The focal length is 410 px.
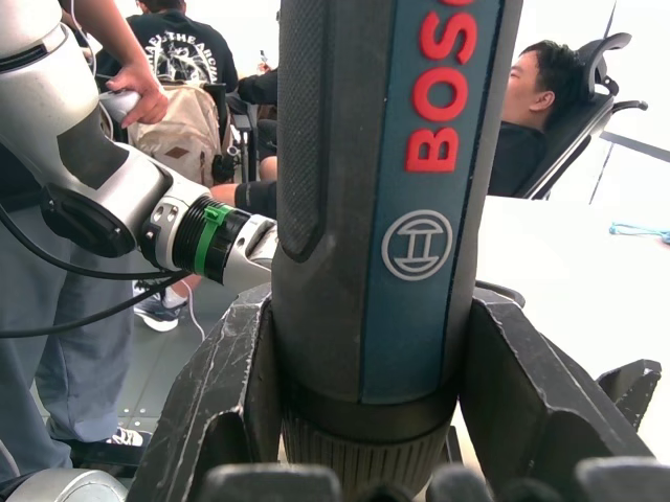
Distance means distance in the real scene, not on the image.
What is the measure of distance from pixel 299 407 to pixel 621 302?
447mm

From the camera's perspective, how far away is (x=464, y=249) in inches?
2.55

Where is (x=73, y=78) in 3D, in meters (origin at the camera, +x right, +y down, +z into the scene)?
(-0.158, -0.103, 0.238)

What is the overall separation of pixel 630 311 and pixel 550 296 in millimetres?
75

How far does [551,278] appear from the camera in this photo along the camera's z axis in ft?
1.47

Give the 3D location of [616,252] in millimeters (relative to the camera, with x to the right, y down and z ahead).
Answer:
(353, -1, 530)

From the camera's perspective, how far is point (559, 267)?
47.7 centimetres

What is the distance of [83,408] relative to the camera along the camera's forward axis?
2.714 feet

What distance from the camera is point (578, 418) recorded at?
0.06 metres

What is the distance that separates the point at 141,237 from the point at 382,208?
0.26m

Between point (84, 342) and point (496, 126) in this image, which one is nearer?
point (496, 126)

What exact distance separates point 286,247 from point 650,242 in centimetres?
67.2

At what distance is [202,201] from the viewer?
0.940 ft

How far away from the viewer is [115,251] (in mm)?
279

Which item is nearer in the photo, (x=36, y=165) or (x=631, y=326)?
(x=36, y=165)

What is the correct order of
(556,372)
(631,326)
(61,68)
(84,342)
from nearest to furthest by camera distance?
(556,372) < (61,68) < (631,326) < (84,342)

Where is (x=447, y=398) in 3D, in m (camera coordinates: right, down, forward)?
(0.020, 0.028, 0.078)

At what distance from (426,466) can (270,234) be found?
21.4cm

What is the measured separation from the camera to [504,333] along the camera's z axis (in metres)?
0.07

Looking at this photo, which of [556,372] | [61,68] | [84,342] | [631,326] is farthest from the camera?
[84,342]

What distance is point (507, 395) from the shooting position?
64 mm

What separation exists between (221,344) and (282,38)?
4.9cm

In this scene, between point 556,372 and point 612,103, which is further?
point 612,103
